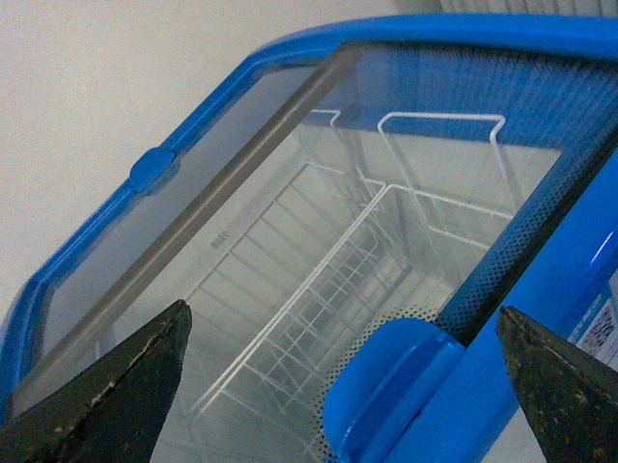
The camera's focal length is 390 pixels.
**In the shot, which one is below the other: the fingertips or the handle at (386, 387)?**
In the shot, the handle at (386, 387) is below the fingertips.

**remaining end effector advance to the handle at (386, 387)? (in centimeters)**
The handle at (386, 387) is 3.5 centimeters ahead.

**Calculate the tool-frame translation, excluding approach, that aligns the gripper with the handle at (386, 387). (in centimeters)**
You'd move 2.5 centimeters right and 7.1 centimeters down.

